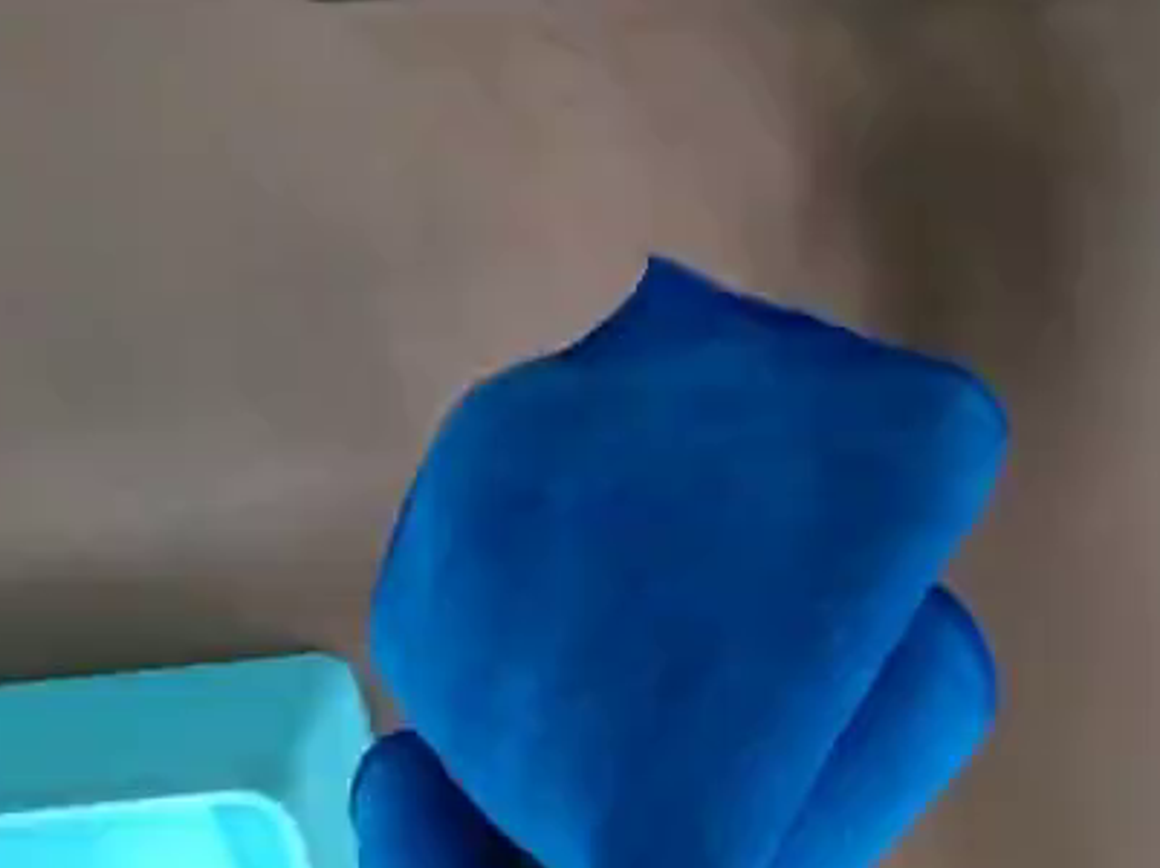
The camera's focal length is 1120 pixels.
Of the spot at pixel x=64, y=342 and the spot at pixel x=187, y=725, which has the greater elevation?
The spot at pixel x=187, y=725.

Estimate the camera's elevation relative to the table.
14.8 inches.

